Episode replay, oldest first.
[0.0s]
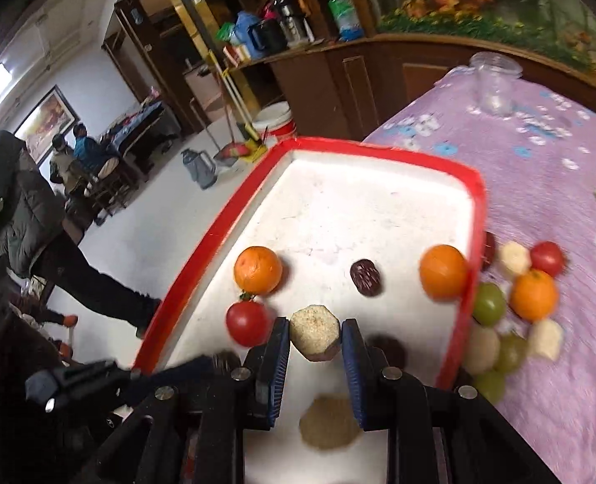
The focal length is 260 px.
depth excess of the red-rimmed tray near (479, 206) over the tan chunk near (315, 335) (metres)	0.047
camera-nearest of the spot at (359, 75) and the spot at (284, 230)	spot at (284, 230)
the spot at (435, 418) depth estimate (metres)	0.055
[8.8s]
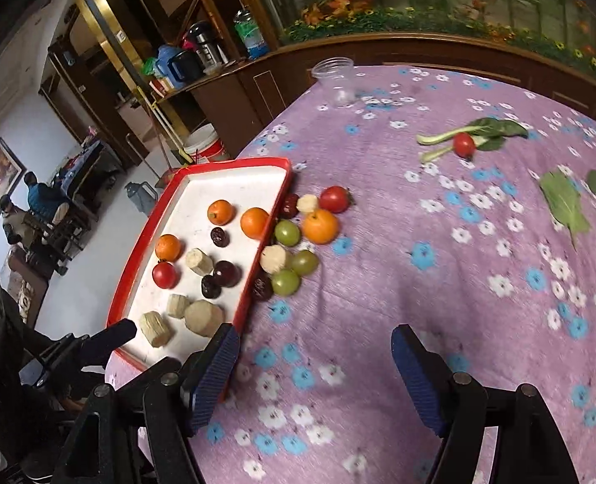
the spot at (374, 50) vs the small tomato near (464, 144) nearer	small tomato near (464, 144)
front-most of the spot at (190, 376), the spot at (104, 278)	spot at (190, 376)
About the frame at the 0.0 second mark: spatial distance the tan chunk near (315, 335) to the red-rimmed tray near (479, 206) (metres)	0.158
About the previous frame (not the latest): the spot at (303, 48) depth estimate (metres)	1.059
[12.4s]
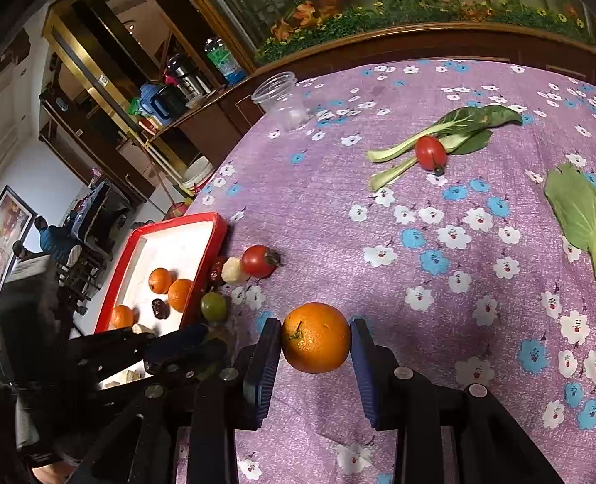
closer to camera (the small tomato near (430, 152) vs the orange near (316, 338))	orange
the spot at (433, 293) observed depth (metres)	0.154
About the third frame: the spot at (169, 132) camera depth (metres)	1.748
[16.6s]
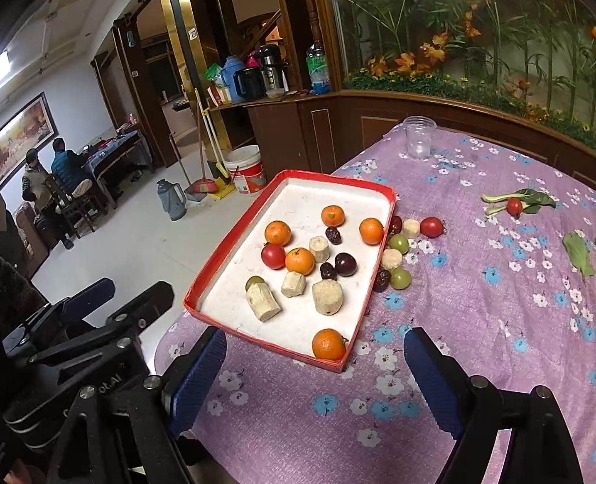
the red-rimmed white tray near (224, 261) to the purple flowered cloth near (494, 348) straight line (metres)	0.359
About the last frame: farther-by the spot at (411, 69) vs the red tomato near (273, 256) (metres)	0.698
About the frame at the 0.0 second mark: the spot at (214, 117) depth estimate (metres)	3.277
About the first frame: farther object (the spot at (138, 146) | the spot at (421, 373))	spot at (138, 146)
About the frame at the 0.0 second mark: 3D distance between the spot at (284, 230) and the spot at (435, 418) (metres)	0.189
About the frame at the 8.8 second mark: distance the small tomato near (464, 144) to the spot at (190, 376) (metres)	0.351
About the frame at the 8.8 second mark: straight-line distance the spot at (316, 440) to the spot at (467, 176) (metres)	0.321
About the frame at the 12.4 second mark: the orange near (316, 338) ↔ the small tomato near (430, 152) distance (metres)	0.191
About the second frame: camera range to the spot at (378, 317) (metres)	0.204
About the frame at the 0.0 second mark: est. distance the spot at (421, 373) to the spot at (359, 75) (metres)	1.375
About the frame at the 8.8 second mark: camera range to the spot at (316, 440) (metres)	0.160
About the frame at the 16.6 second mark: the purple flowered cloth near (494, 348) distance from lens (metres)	0.197
